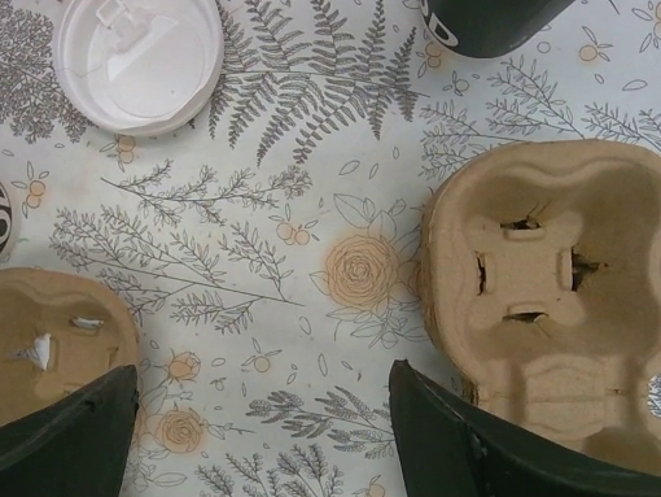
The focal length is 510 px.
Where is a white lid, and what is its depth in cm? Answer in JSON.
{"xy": [139, 60], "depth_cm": 27.7}
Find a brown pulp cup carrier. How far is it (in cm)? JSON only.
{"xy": [38, 332], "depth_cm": 30.4}
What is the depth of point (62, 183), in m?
0.299
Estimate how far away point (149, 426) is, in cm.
30.6
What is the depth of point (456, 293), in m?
0.216
